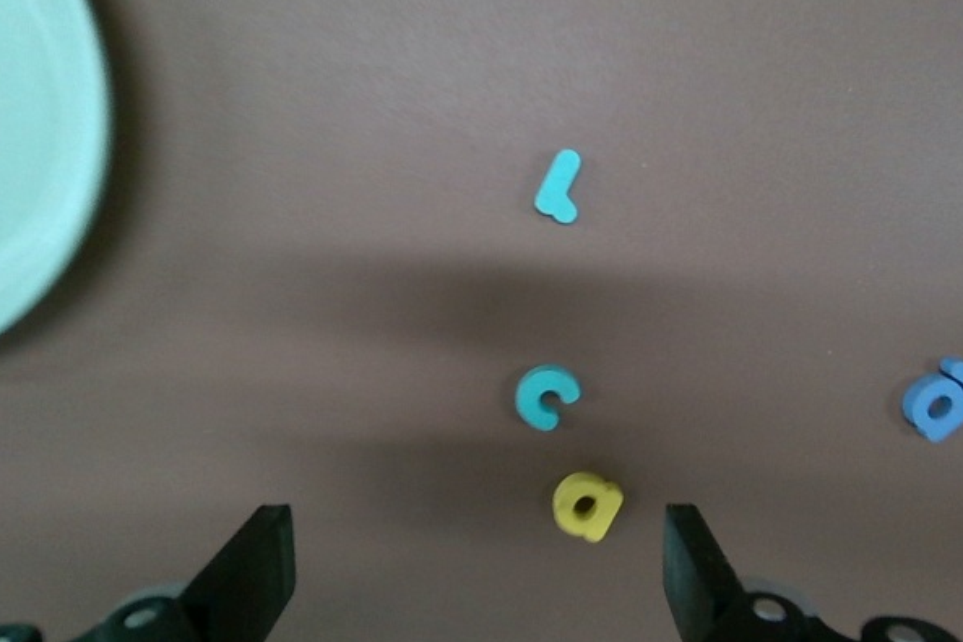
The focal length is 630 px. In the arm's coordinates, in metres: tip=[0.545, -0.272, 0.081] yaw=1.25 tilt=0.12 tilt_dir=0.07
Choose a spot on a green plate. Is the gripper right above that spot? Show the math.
Green plate: at (38, 176)
Where the gripper would land: (483, 389)
Offset right in the image ≈ -0.154 m
Offset up in the image ≈ 0.089 m
Image right, in the arm's axes = (cos(yaw), sin(yaw)) = (cos(1.25), sin(1.25)) = (0.315, 0.949)
Image up, in the arm's axes = (-sin(yaw), cos(yaw)) = (-0.949, 0.315)
Move = offset right × image right + offset up × image up = -0.154 × (0.315, 0.949) + 0.089 × (-0.949, 0.315) = (-0.133, -0.118) m
New position = tip + move = (0.545, -0.272) + (-0.133, -0.118) = (0.412, -0.390) m
Length of the move = √((-0.133)² + (-0.118)²) = 0.178 m
Lined up (within 0.02 m)? 0.178 ≥ 0.02, so no
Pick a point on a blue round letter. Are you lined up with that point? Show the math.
Blue round letter: at (945, 399)
Where the gripper would land: (483, 389)
Offset right in the image ≈ 0.194 m
Offset up in the image ≈ -0.012 m
Image right, in the arm's axes = (cos(yaw), sin(yaw)) = (cos(1.25), sin(1.25)) = (0.315, 0.949)
Image up, in the arm's axes = (-sin(yaw), cos(yaw)) = (-0.949, 0.315)
Move = offset right × image right + offset up × image up = 0.194 × (0.315, 0.949) + (-0.012) × (-0.949, 0.315) = (0.072, 0.180) m
New position = tip + move = (0.545, -0.272) + (0.072, 0.180) = (0.617, -0.092) m
Length of the move = √(0.072² + 0.180²) = 0.194 m
Lined up (within 0.02 m)? 0.194 ≥ 0.02, so no
